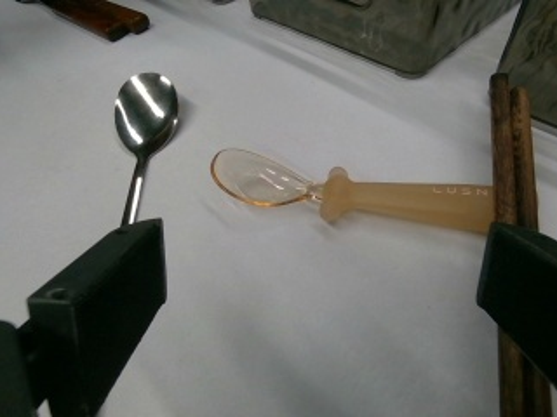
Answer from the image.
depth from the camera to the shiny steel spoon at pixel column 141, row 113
8.1 inches.

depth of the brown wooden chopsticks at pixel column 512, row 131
5.7 inches.

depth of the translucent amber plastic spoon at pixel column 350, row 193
6.2 inches.

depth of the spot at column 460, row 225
5.7 inches.

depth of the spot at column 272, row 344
5.2 inches.

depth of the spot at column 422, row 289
5.4 inches.

